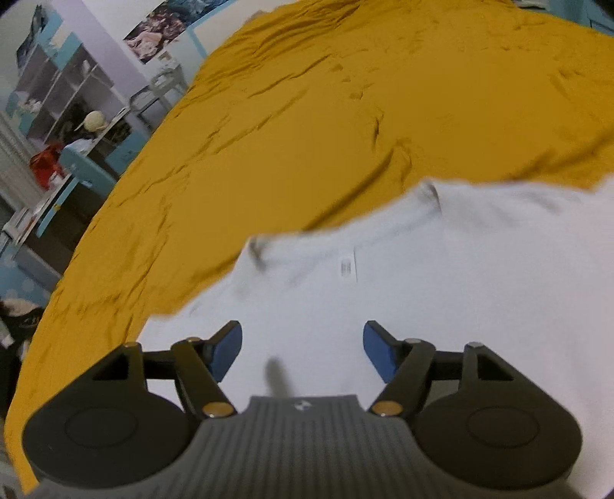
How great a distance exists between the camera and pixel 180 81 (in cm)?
147.3

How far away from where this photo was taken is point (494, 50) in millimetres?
330

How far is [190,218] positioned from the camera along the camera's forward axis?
15.07 inches

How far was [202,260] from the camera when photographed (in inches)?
12.20

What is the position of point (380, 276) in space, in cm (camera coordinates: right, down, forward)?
(5.2, 1.3, 20.7)

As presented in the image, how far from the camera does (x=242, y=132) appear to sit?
0.511 metres

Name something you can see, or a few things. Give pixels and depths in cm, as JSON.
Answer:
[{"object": "shirt", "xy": [440, 299], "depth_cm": 17.5}, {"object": "blue chair", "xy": [80, 160], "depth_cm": 83.4}, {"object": "bedspread", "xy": [345, 114], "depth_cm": 36.9}]

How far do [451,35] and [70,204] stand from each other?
286.5 centimetres

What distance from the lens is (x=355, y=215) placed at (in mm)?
253

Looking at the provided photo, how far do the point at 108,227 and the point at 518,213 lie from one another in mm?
715

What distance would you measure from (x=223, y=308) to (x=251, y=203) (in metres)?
0.137

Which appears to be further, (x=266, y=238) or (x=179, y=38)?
(x=179, y=38)

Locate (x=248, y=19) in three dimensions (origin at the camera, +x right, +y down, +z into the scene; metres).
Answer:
(-0.361, -1.419, 1.227)

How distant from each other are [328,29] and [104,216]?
1125 millimetres

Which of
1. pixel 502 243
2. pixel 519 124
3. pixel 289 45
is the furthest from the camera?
pixel 289 45

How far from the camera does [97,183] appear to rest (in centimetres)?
97.6

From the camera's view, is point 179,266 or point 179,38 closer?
point 179,266

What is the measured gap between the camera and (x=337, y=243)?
238 mm
